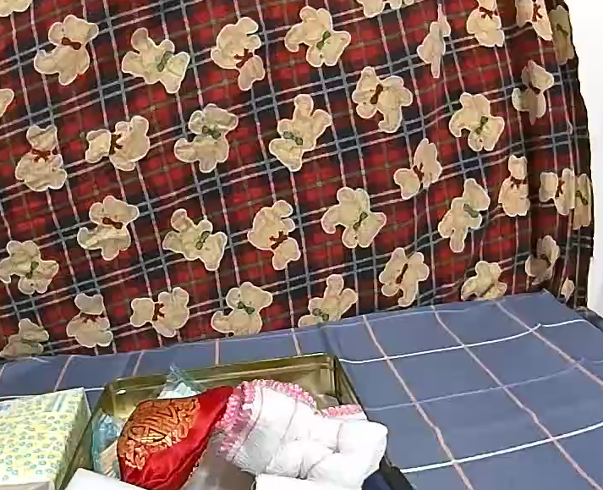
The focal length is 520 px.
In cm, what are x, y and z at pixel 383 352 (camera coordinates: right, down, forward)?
(8.9, 11.0, 53.9)

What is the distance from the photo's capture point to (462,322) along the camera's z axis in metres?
0.594

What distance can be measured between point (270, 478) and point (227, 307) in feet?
1.289

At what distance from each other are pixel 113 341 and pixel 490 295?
0.488m

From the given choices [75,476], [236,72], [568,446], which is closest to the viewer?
[75,476]

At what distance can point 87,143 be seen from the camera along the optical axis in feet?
1.729

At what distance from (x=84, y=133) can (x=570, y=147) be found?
582mm

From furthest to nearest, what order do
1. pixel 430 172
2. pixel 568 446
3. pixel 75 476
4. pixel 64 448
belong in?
pixel 430 172 → pixel 568 446 → pixel 64 448 → pixel 75 476

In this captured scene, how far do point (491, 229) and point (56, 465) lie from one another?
1.845ft

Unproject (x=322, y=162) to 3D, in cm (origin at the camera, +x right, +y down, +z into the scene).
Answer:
(2.6, -9.5, 59.2)

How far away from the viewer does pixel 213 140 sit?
0.560 metres

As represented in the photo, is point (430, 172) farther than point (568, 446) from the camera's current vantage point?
Yes

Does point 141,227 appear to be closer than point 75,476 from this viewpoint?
No

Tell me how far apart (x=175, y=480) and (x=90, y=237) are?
357 mm

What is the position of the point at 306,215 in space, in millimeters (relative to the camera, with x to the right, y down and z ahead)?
(6, -34, 604)

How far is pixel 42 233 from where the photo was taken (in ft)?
1.760

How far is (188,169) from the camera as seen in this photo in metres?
0.561

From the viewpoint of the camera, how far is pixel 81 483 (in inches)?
8.81

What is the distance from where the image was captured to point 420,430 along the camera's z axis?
1.292ft

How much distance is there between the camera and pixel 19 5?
471 millimetres

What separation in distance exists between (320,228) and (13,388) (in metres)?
0.403

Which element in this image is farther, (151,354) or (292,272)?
(292,272)

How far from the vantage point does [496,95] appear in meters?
0.606
